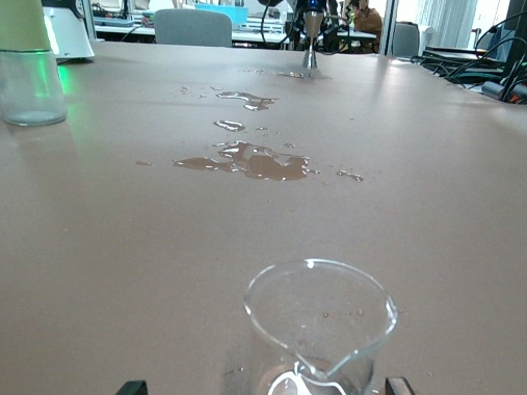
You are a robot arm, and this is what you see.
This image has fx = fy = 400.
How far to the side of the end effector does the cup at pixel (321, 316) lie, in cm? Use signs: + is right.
2.6
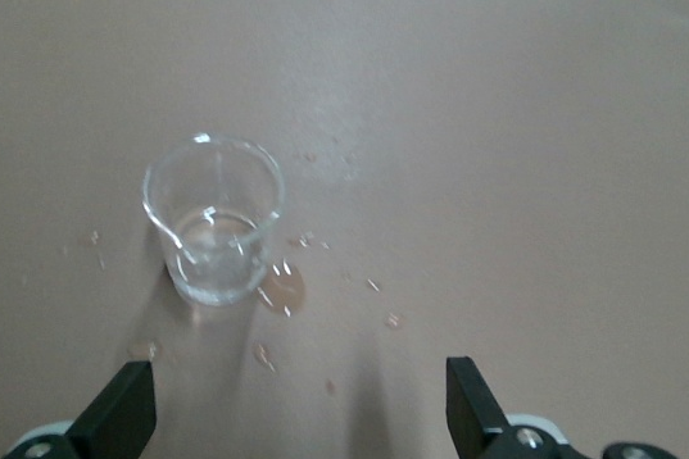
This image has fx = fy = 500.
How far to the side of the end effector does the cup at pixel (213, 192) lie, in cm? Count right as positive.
-4.9
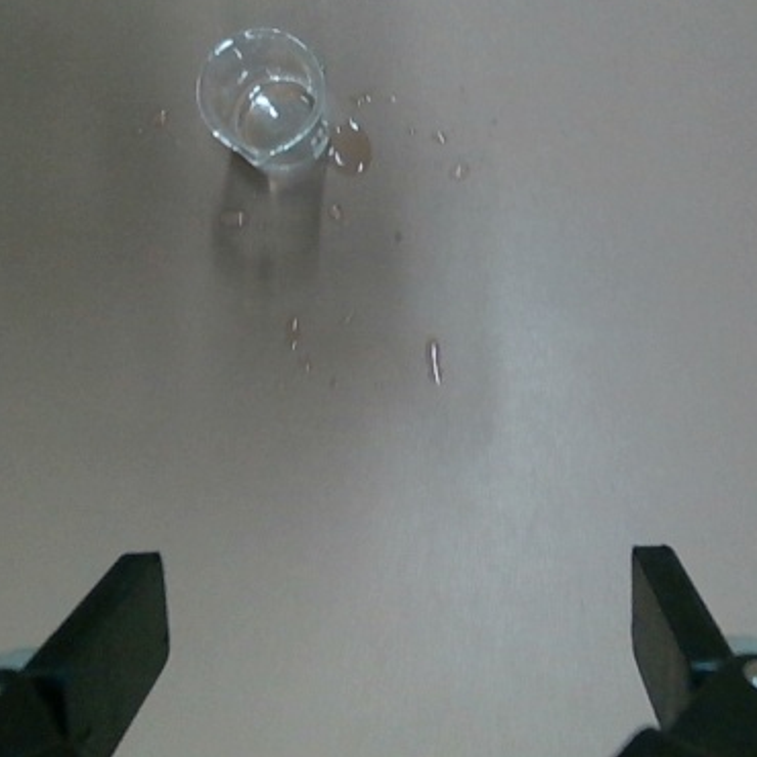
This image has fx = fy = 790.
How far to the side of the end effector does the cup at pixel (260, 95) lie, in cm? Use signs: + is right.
-7.9
